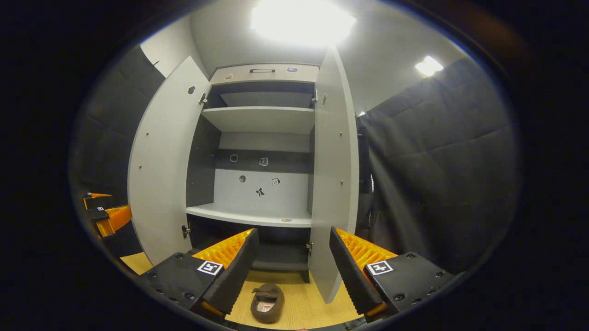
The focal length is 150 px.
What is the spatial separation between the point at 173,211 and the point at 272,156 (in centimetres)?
54.4

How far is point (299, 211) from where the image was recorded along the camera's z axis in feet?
2.199

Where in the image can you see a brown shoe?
(267, 302)

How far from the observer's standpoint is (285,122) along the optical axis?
2.128ft

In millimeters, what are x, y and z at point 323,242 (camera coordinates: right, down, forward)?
(63, 190, 294)

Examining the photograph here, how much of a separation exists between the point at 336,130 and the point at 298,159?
1.589ft

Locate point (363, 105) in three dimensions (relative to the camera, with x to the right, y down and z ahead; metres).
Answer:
(0.798, -0.865, 1.465)

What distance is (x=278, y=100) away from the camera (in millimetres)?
714

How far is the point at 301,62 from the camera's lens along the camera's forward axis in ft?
1.944

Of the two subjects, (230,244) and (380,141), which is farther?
(380,141)

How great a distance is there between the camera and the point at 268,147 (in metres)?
0.746

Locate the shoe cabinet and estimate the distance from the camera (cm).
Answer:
(262, 120), 61.9 cm

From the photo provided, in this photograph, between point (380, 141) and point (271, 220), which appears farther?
point (380, 141)

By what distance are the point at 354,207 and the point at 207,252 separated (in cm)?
19.4

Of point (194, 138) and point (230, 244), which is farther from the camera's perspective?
point (194, 138)

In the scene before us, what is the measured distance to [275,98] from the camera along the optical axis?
68.4 cm

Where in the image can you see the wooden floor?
(299,303)

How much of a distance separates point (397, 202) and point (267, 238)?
3.109ft

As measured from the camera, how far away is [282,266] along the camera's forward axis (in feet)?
1.333

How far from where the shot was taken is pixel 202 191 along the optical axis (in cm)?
56.2
